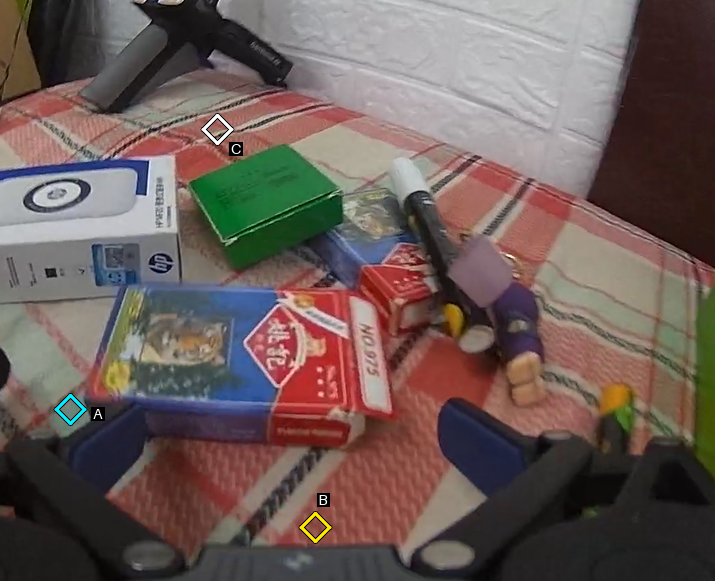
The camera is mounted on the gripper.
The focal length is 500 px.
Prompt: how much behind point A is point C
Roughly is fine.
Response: 25 centimetres

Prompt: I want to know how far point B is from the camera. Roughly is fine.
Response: 16 centimetres

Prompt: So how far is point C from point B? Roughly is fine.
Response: 37 centimetres

